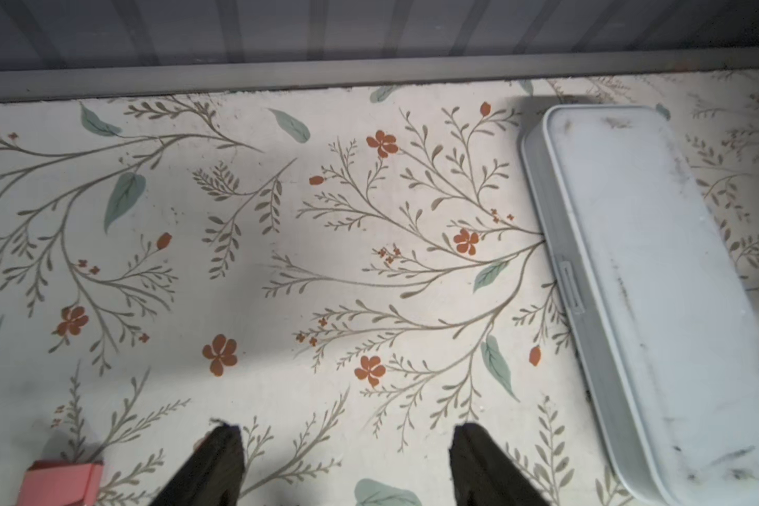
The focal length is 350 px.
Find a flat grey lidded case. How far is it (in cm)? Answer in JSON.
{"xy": [652, 300], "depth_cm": 17.5}
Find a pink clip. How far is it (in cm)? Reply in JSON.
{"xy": [55, 500], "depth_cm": 13.3}
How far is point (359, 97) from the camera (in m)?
0.225
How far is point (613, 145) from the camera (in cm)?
20.2
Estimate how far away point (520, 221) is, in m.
0.214
